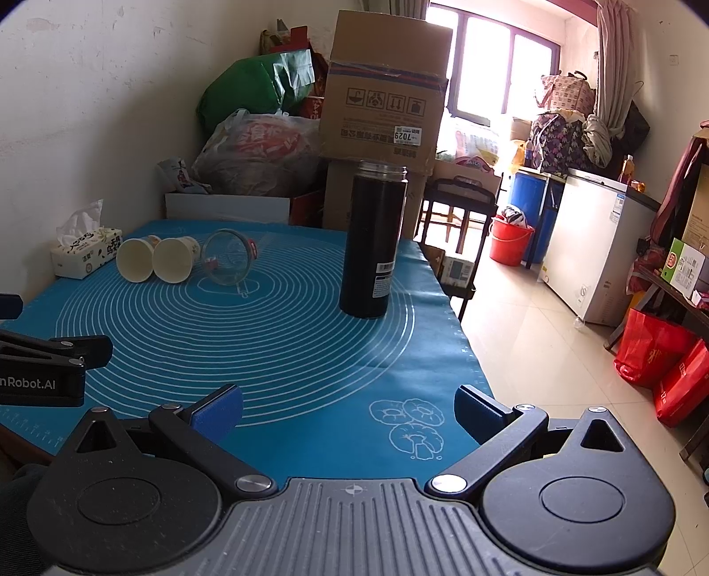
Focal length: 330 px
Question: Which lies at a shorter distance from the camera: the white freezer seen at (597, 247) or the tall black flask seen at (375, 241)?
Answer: The tall black flask, it seems.

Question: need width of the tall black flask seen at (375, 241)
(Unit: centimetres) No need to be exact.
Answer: 6 cm

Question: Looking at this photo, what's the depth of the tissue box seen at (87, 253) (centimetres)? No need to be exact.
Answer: 40 cm.

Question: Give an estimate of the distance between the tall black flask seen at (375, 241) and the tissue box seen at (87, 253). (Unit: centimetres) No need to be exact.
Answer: About 46 cm, straight-line.

